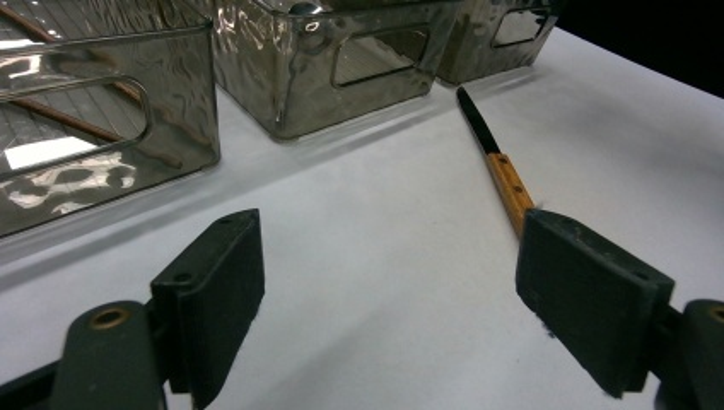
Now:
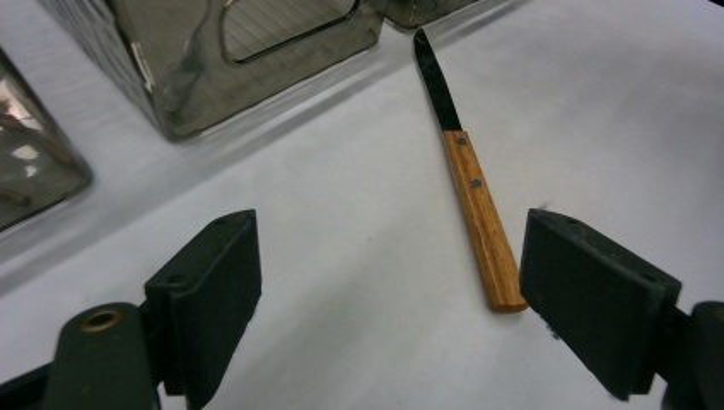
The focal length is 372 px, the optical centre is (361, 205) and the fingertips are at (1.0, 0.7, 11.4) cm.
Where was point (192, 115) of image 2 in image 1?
[296, 122]
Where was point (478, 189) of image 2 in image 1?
[520, 193]
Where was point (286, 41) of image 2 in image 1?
[372, 76]
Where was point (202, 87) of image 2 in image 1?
[310, 102]
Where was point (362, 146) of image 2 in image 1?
[423, 159]
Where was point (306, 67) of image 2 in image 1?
[379, 101]
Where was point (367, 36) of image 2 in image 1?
[423, 86]
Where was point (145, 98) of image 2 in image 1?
[270, 102]
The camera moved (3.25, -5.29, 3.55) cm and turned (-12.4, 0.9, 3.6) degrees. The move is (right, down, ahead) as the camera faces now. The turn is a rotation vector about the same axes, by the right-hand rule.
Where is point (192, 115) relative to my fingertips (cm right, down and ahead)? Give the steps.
Match in image 1: (296, 122)
Lens distortion: small
With the camera's turn undone = (296, 122) rotated by (12.4, -0.9, -3.6) degrees = (277, 36)
Disparity in x = 277 - 192 = 85 px
Pixels from centre = 277 - 361 = -84 px
Depth = (focal length * move right - pixels from centre * move ahead) / disparity = (372 * 3.25 - (-84) * 3.55) / 85 = (1209 - (-298.2)) / 85 = 1507.2 / 85 = 17.7 cm
Right of the camera = (x - centre x) * depth / focal length = (192 - 361) * 17.7 / 372 = -8.0 cm
Down from the camera = (y - centre y) * depth / focal length = (115 - 205) * 17.7 / 372 = -4.3 cm
From the fingertips = (right, down, depth) - fingertips = (-8.0, -4.3, 17.7) - (1.0, 0.7, 11.4) = (-9.0, -5.0, 6.3) cm
Between the fingers? no
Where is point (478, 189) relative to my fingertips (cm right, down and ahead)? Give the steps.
Match in image 1: (520, 193)
Lens distortion: small
With the camera's turn undone = (520, 193) rotated by (12.4, -0.9, -3.6) degrees = (515, 101)
Disparity in y = 101 - 189 = -88 px
Pixels from centre = 101 - 205 = -104 px
Depth = (focal length * move down - pixels from centre * move ahead) / disparity = (372 * (-5.29) - (-104) * 3.55) / (-88) = (-1967.88 - (-369.2)) / (-88) = -1598.68 / (-88) = 18.2 cm
Right of the camera = (x - centre x) * depth / focal length = (478 - 361) * 18.2 / 372 = 5.7 cm
Down from the camera = (y - centre y) * depth / focal length = (189 - 205) * 18.2 / 372 = -0.8 cm
From the fingertips = (right, down, depth) - fingertips = (5.7, -0.8, 18.2) - (1.0, 0.7, 11.4) = (4.7, -1.5, 6.8) cm
Between the fingers? no
